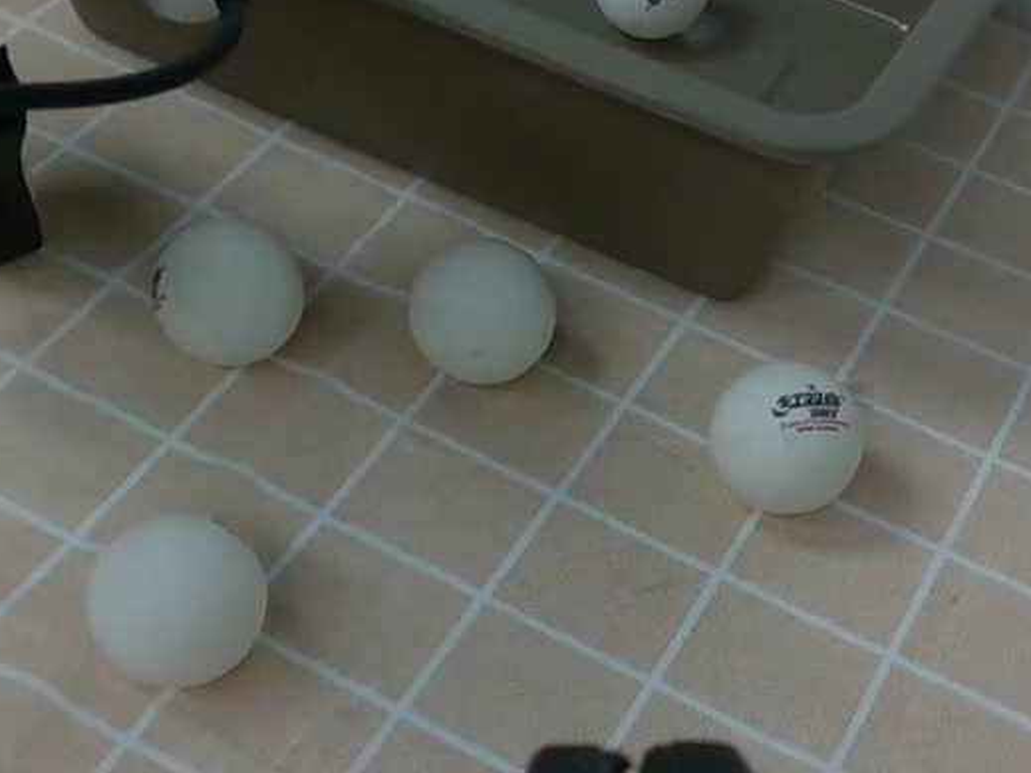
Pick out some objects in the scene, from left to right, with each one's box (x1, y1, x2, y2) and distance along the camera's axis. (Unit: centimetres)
1. white ping pong ball: [85, 517, 266, 688]; 40.1 cm
2. white ping pong ball: [153, 219, 304, 368]; 47.0 cm
3. white ping pong ball: [409, 238, 556, 386]; 47.5 cm
4. white ping pong ball: [709, 364, 864, 515]; 45.2 cm

